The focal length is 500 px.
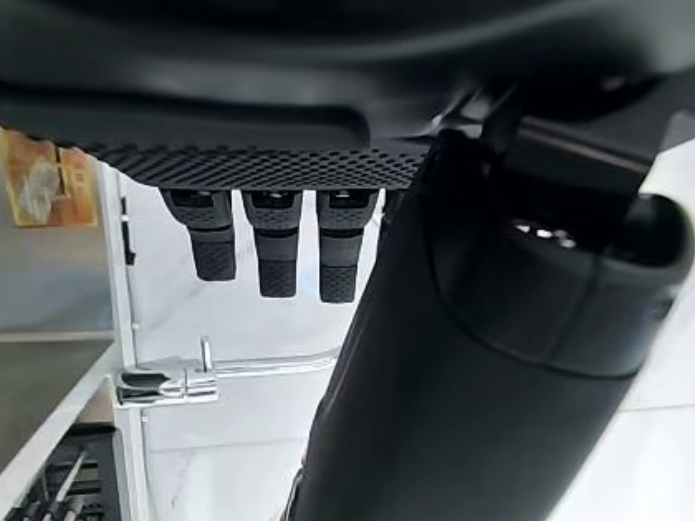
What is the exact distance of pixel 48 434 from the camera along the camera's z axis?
0.289m

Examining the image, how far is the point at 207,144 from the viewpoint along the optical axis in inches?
2.79

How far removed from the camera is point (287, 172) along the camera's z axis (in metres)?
0.098

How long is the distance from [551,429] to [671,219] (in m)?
0.030

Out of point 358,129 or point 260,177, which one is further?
point 260,177

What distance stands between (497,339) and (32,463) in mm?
291

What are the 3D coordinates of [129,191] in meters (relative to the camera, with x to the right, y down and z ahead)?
(-0.259, -0.082, 0.586)

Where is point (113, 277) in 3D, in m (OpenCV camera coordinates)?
(-0.248, 0.018, 0.517)

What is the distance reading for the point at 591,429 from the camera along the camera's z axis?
6.9cm

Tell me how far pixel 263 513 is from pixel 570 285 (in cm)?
73.1

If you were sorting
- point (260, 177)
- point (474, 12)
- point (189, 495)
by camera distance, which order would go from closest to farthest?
1. point (474, 12)
2. point (260, 177)
3. point (189, 495)

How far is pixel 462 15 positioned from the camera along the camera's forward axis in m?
0.052

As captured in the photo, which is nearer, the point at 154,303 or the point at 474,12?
the point at 474,12

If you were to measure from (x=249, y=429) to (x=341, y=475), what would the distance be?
0.627 meters

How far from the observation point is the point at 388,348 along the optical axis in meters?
0.070

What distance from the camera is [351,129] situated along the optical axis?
0.217 ft

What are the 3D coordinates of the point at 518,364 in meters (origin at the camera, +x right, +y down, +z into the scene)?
(0.021, 0.013, 0.064)

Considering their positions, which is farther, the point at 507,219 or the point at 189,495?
the point at 189,495

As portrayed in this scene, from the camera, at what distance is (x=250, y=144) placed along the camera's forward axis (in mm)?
70

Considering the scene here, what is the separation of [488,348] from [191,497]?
700 mm

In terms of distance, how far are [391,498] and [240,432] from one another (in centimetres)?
63.3

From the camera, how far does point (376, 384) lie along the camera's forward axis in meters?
0.073

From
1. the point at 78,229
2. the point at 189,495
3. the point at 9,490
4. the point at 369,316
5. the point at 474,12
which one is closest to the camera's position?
the point at 474,12
